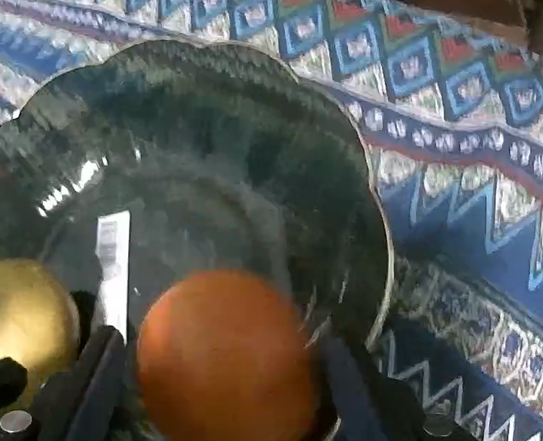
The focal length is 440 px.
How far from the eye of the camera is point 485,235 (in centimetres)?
17.1

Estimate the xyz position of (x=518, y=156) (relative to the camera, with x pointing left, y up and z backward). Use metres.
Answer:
(-0.113, 0.029, -0.178)

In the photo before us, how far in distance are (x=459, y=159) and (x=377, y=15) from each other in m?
0.113

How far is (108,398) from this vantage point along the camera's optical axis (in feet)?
0.299

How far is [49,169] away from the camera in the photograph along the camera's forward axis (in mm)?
243

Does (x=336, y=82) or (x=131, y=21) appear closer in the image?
(x=336, y=82)

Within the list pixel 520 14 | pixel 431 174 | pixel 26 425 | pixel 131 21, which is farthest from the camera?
pixel 520 14

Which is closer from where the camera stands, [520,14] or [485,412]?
[485,412]

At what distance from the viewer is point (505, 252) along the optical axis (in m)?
0.169

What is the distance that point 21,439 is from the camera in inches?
2.52

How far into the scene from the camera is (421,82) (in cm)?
23.0

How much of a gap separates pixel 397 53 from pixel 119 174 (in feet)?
0.581

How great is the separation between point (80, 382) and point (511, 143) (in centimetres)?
19.3

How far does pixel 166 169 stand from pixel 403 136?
130mm

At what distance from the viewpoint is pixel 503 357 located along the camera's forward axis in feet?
0.518

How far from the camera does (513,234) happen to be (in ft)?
0.558

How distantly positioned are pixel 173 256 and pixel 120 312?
0.040 metres

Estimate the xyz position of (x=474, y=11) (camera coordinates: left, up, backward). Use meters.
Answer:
(-0.298, 0.297, -0.539)

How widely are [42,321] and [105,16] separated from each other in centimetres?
25.6

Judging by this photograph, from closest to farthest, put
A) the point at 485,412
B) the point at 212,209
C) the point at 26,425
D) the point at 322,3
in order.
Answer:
the point at 26,425 → the point at 485,412 → the point at 212,209 → the point at 322,3

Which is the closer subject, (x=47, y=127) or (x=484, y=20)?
(x=47, y=127)

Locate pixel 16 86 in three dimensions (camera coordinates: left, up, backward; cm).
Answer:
(20.4, 11.1, -30.6)

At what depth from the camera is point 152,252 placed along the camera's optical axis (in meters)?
0.224
